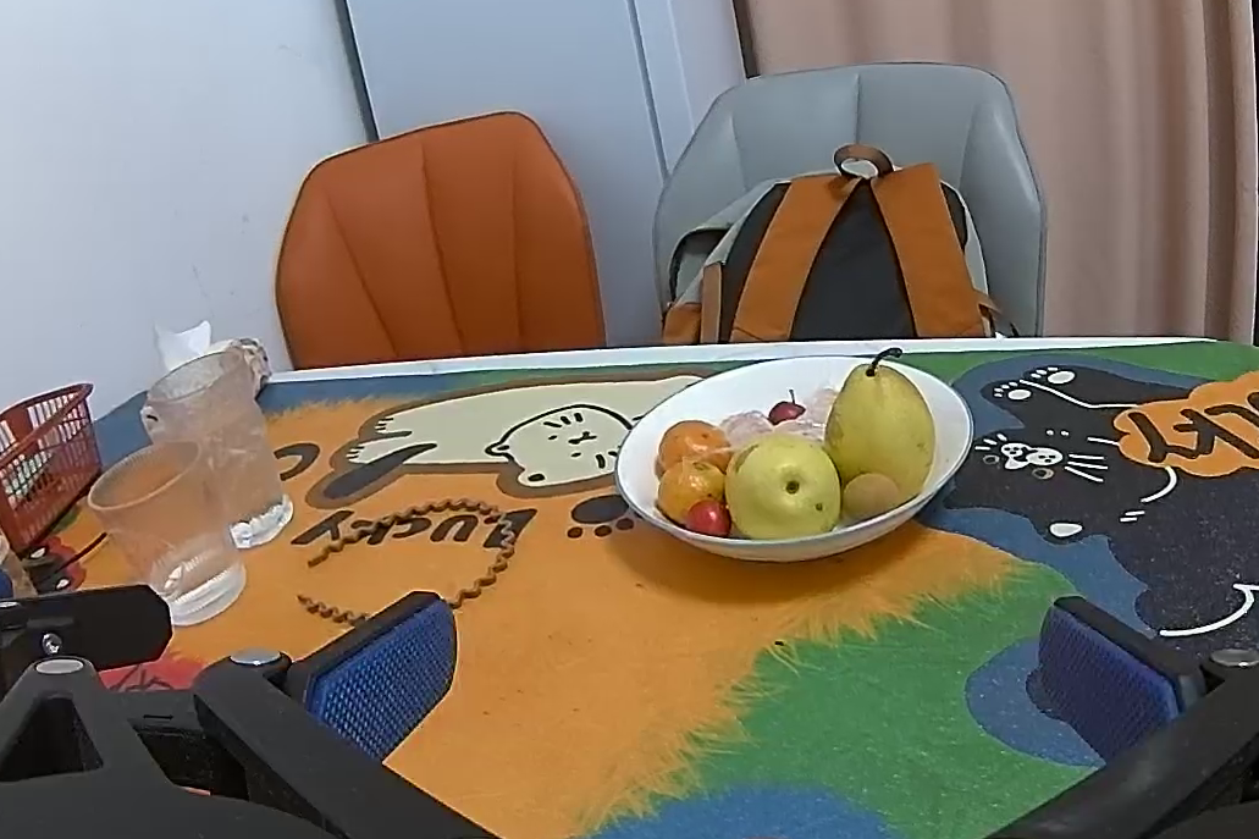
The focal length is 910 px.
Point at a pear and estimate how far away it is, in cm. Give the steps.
Position in the image: (879, 421)
Endpoints: (873, 475), (896, 367)
Span in pixels = √((896 − 873)² + (475 − 367)²) = 110 px
True span ≈ 5.7 cm
Distance = focal length × true span ÷ span in pixels = 910 × 5.7 ÷ 110 = 47.2 cm
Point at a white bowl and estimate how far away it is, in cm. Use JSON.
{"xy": [948, 418], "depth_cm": 52.5}
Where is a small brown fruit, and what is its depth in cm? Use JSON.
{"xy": [865, 493], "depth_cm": 45.9}
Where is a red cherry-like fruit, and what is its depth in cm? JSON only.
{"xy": [710, 515], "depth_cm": 47.6}
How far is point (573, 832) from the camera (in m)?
0.341
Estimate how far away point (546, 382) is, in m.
0.753
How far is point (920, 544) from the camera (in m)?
0.482
